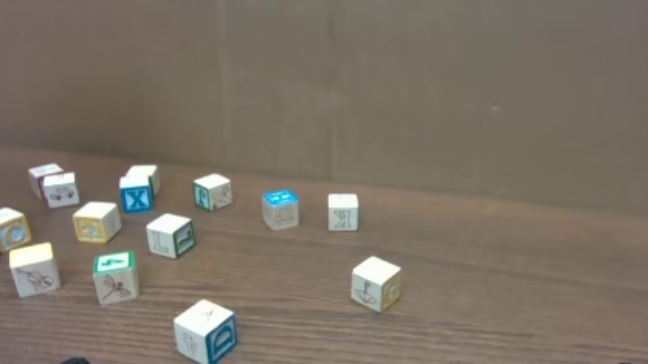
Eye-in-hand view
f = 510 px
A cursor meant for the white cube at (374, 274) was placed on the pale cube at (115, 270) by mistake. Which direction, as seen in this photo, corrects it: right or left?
right
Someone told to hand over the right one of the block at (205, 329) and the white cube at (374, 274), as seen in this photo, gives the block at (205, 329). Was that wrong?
yes
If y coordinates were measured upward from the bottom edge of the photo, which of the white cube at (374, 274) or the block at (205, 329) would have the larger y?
the white cube
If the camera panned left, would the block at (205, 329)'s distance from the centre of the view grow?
no
